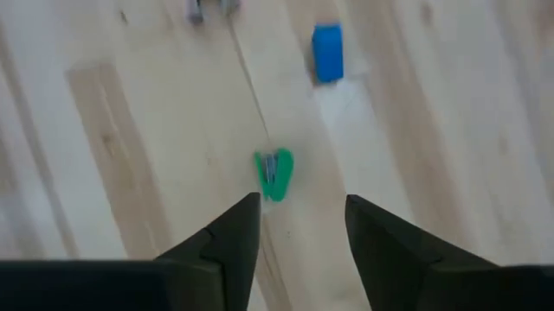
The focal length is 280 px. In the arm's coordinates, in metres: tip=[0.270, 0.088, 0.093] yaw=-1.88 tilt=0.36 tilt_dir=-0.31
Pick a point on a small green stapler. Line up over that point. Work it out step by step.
Small green stapler: pixel (274, 175)
Going straight down, the gripper lands at: (292, 181)
Error right in the picture ≈ -0.013 m
Error up in the picture ≈ 0.004 m
Picture right, in the arm's axes = (cos(yaw), sin(yaw)) = (cos(-1.88), sin(-1.88)) = (-0.304, -0.953)
Picture up, in the arm's axes = (-sin(yaw), cos(yaw)) = (0.953, -0.304)
Move = error right · picture right + error up · picture up = -0.013 · (-0.304, -0.953) + 0.004 · (0.953, -0.304) = (0.008, 0.011) m
Target = tip + move = (0.270, 0.088) + (0.008, 0.011) = (0.278, 0.099) m
Distance to move = √(0.008² + 0.011²) = 0.014 m
Lined up before the move (within 0.02 m)? 0.014 < 0.02, so yes
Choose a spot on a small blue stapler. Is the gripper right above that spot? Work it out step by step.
Small blue stapler: pixel (327, 52)
Going straight down, the gripper lands at: (292, 181)
Error right in the picture ≈ 0.023 m
Error up in the picture ≈ 0.091 m
Picture right, in the arm's axes = (cos(yaw), sin(yaw)) = (cos(-1.88), sin(-1.88)) = (-0.304, -0.953)
Picture up, in the arm's axes = (-sin(yaw), cos(yaw)) = (0.953, -0.304)
Move = error right · picture right + error up · picture up = 0.023 · (-0.304, -0.953) + 0.091 · (0.953, -0.304) = (0.080, -0.050) m
Target = tip + move = (0.270, 0.088) + (0.080, -0.050) = (0.350, 0.038) m
Distance to move = √(0.080² + (-0.050)²) = 0.094 m
Lined up (within 0.02 m)? 0.094 ≥ 0.02, so no
